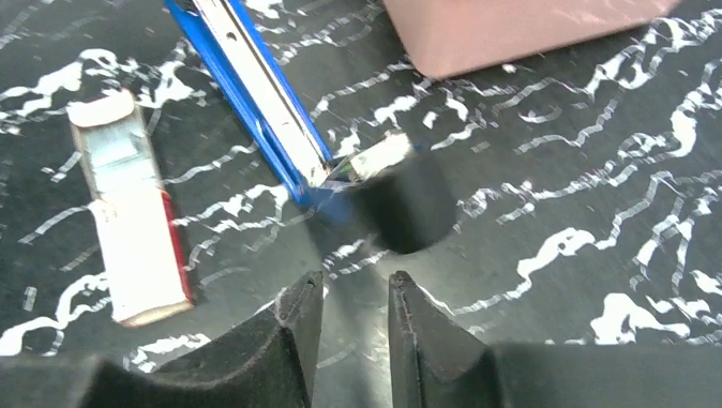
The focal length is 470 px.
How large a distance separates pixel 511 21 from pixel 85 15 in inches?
10.69

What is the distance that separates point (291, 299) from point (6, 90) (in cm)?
28.6

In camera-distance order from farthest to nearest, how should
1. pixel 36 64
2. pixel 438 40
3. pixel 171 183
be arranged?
pixel 36 64 > pixel 171 183 > pixel 438 40

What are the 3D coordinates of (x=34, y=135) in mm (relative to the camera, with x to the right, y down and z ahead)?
(-197, -41, 287)

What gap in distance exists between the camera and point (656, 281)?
0.267 meters

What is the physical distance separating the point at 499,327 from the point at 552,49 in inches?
7.57

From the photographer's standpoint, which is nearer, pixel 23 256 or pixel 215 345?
pixel 215 345

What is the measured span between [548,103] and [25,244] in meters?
0.328

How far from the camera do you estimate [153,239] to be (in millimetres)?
248

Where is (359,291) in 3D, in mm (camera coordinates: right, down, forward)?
(-1, 50, 261)

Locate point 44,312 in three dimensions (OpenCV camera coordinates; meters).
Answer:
(-0.172, 0.059, 0.254)

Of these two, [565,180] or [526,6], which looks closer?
[526,6]

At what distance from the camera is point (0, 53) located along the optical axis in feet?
0.997

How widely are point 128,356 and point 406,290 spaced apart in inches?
7.73

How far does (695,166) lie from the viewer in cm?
29.1

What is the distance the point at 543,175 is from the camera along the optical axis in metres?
0.287

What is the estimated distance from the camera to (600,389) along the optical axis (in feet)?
0.101

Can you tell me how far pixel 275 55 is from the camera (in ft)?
1.014

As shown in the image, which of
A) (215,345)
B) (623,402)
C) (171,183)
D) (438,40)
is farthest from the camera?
(171,183)

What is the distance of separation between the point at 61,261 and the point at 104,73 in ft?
0.399

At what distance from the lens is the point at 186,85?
0.300 metres

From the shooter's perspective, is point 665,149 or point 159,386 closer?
point 159,386

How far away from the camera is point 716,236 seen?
27.7cm
